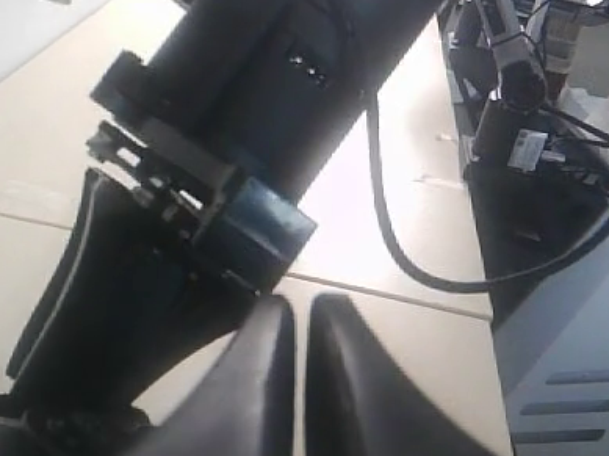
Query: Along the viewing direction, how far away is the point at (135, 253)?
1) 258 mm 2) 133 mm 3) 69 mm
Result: 1
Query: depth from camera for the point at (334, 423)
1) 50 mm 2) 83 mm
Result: 2
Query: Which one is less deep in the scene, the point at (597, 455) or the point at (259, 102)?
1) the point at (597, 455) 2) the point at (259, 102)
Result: 2
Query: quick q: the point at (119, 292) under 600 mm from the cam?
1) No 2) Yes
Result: 2
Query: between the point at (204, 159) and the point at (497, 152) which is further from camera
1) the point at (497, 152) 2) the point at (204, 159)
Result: 1
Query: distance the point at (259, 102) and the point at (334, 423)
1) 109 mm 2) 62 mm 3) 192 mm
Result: 3
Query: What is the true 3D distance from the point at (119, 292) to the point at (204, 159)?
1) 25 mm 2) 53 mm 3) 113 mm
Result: 2
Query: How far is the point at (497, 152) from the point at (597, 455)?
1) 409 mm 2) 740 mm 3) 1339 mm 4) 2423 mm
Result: 2
